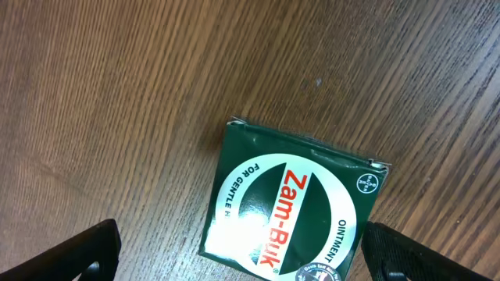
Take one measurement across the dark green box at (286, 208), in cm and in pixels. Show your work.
Physical span ~ 6.1 cm
Edge pixels: (212, 189), (363, 229)
Span in the image = sqrt((363 - 212)**2 + (229 - 189)**2) = 156 px
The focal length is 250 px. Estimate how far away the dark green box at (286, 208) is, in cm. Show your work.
Depth = focal length * physical span / span in the image = 250 * 6.1 / 156 = 9.8 cm
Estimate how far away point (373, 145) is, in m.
0.113
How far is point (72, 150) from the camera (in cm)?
15.3
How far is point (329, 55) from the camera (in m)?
0.112
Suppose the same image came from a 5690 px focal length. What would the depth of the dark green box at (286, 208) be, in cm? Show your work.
Depth = focal length * physical span / span in the image = 5690 * 6.1 / 156 = 222.5 cm
